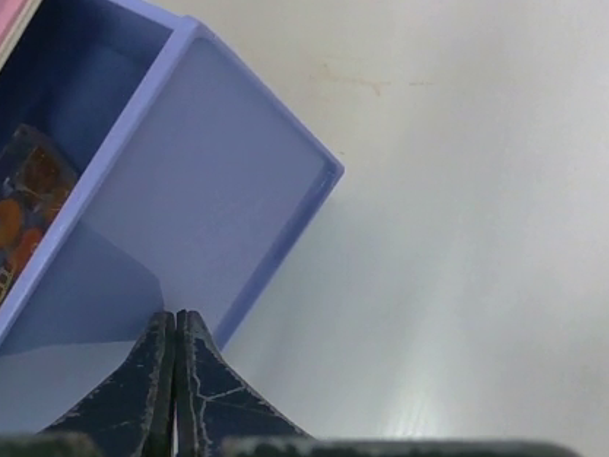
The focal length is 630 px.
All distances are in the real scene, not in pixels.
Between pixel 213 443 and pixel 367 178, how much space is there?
0.647 ft

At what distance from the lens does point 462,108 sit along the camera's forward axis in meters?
0.255

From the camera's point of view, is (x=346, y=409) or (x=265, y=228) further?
(x=346, y=409)

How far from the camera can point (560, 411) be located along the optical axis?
21.6 centimetres

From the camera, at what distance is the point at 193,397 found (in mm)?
89

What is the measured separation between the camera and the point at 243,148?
0.145 metres

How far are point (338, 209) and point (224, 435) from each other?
0.626 feet

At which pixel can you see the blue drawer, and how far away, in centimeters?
(206, 175), 14.0 centimeters

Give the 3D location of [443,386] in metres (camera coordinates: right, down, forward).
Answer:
(0.047, 0.055, 0.230)

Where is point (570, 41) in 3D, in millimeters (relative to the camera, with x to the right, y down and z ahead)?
(92, -66, 247)

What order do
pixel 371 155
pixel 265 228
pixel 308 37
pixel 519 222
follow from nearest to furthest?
1. pixel 265 228
2. pixel 519 222
3. pixel 371 155
4. pixel 308 37

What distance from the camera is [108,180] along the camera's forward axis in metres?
0.120

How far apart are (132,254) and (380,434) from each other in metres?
0.137

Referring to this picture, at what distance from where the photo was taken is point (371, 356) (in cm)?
24.2

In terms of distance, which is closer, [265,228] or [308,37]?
[265,228]

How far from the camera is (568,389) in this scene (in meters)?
0.217

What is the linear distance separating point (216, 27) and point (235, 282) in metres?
0.188

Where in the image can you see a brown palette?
(0, 241)

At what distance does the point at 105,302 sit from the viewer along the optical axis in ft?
0.437
